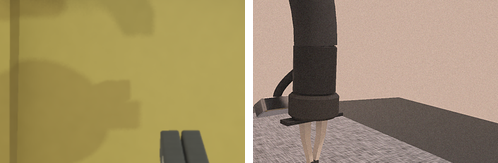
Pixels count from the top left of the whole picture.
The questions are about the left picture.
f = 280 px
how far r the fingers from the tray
approx 6.3 centimetres
